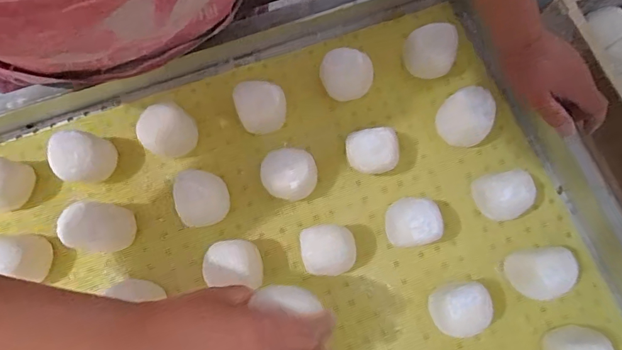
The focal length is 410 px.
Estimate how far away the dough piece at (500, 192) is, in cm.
45.3
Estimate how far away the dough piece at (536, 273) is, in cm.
42.6
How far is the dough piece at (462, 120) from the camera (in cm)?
48.2
